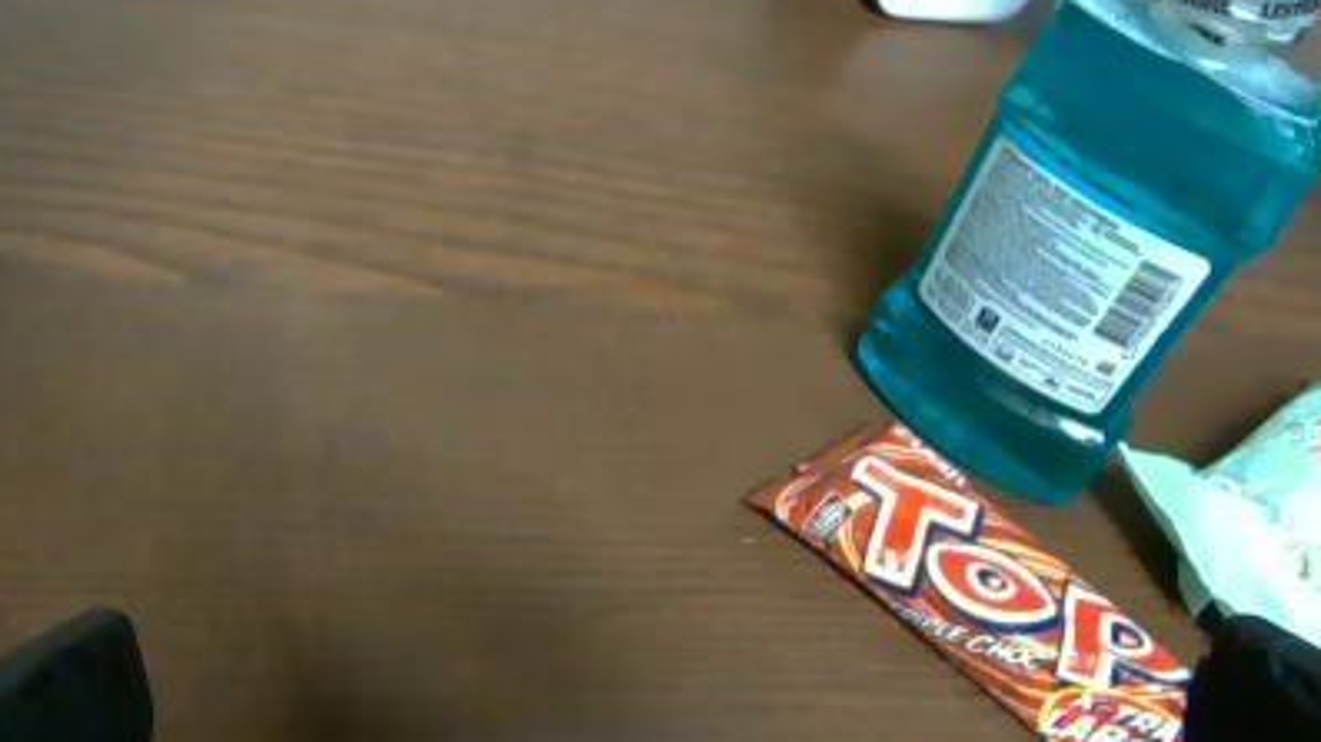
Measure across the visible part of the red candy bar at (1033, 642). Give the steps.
Physical size ≈ 3.5 cm
Edge pixels: (990, 693), (1083, 585)
Apparent size = √((1083 − 990)² + (693 − 585)²) = 143 px
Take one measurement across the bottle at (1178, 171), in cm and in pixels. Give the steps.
Physical size ≈ 6.8 cm
Edge pixels: (1021, 66), (1276, 236)
Apparent size = √((1276 − 1021)² + (236 − 66)²) = 306 px
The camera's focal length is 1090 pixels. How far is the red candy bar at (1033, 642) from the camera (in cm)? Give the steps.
Distance = focal length × physical size / apparent size = 1090 × 3.5 / 143 = 26.7 cm
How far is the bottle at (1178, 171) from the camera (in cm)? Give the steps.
Distance = focal length × physical size / apparent size = 1090 × 6.8 / 306 = 24.2 cm
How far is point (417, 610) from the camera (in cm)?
24.3
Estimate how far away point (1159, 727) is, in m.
0.242
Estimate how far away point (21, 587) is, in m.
0.227
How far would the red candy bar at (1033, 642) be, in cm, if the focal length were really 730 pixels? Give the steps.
Distance = focal length × physical size / apparent size = 730 × 3.5 / 143 = 17.9 cm
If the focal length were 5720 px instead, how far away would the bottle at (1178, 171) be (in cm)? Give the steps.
Distance = focal length × physical size / apparent size = 5720 × 6.8 / 306 = 127.1 cm
